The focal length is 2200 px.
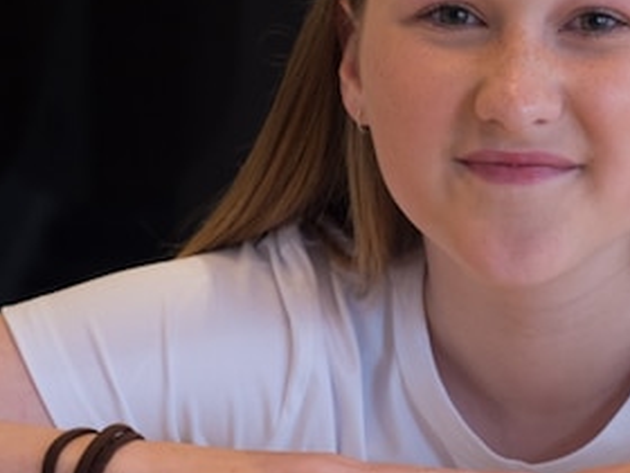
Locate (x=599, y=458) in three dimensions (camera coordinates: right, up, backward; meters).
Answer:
(0.18, -0.14, -1.40)

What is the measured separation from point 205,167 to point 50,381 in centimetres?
149

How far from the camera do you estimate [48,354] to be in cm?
142

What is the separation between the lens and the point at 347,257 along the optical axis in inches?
59.8

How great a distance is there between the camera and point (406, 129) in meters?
1.32

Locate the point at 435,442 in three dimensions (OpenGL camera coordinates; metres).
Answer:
(0.08, -0.14, -1.46)

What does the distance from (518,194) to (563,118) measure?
2.1 inches

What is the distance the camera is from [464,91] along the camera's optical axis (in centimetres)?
129

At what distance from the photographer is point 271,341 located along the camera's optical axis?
1.46 m

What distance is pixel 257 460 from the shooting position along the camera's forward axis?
1.17 m

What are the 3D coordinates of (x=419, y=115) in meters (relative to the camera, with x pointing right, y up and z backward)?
(0.06, 0.07, -1.31)

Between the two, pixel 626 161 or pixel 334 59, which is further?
pixel 334 59

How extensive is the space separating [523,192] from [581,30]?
0.38 ft

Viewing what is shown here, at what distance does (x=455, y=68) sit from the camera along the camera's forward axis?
1.30m

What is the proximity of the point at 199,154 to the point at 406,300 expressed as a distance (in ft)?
4.70

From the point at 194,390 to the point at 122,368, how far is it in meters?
0.05

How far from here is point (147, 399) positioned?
1444 mm

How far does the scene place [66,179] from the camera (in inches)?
116

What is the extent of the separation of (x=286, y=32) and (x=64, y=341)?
4.85 ft
